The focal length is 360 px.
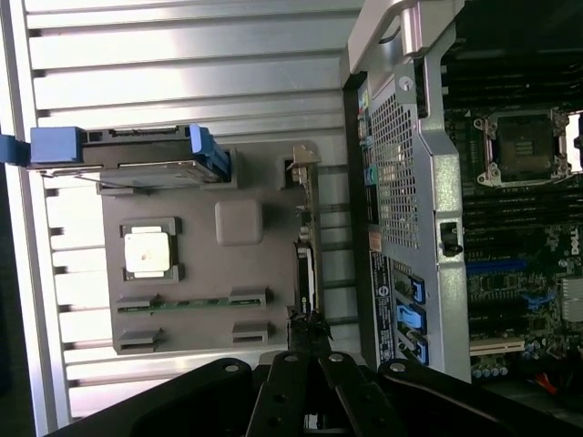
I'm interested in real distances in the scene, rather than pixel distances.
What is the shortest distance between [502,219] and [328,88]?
0.221 m

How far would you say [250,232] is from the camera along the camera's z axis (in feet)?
0.740

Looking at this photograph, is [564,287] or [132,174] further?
[564,287]

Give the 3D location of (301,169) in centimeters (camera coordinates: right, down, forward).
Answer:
(0.8, -4.2, 28.6)

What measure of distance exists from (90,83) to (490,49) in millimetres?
397

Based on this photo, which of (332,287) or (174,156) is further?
(332,287)

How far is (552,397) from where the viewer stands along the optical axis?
0.327 meters

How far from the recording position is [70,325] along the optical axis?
36.9 centimetres

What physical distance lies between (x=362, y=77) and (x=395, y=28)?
0.064m

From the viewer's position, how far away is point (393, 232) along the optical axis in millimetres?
286

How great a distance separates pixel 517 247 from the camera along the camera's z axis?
363mm

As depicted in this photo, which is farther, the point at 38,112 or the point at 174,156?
the point at 38,112

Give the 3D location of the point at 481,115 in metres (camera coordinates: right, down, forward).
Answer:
(0.190, -0.107, 0.355)

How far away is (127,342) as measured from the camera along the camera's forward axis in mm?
341

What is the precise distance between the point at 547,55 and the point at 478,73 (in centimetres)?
7.1

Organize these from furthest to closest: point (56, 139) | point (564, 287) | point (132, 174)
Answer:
point (564, 287), point (132, 174), point (56, 139)

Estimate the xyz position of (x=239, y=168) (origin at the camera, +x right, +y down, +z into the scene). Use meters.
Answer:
(-0.049, -0.051, 0.341)

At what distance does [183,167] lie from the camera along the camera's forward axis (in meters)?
0.229

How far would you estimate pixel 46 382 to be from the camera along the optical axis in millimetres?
371

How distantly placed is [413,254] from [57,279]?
0.349 m

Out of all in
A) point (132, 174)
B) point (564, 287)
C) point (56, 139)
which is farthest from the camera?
point (564, 287)

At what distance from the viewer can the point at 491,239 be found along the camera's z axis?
1.184 ft

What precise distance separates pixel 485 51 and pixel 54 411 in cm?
57.2
